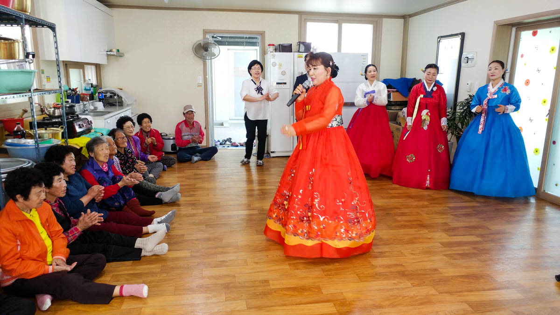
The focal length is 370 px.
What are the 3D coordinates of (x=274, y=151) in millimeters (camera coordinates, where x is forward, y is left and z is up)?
(6082, 87, 98)

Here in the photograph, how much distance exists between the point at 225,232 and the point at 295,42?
14.0 feet

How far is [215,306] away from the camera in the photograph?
2.12m

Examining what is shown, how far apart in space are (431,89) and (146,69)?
176 inches

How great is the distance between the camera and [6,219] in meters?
1.97

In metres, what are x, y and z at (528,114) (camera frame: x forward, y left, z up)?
(4.30, -2.86, 0.49)

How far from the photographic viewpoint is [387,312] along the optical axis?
81.7 inches

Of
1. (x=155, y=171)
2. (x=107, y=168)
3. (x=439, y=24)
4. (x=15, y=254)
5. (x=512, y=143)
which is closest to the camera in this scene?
(x=15, y=254)

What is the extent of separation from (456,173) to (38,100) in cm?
469

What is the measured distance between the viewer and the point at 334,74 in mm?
2809

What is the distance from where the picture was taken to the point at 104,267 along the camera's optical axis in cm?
238

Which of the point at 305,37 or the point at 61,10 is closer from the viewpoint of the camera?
the point at 61,10

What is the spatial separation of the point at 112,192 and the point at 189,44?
3956mm

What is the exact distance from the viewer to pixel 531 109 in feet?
14.0

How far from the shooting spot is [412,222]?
3.36 metres

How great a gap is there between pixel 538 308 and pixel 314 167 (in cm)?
153

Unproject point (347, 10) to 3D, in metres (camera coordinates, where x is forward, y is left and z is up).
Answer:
(6.13, -1.11, 2.41)

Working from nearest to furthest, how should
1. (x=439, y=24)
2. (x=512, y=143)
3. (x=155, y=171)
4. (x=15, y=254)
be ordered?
(x=15, y=254) < (x=512, y=143) < (x=155, y=171) < (x=439, y=24)

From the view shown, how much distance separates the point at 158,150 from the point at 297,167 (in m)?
3.17

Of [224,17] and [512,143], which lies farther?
[224,17]

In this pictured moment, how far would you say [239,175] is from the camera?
16.1 feet

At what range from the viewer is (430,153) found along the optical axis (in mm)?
4348

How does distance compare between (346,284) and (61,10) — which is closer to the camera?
(346,284)
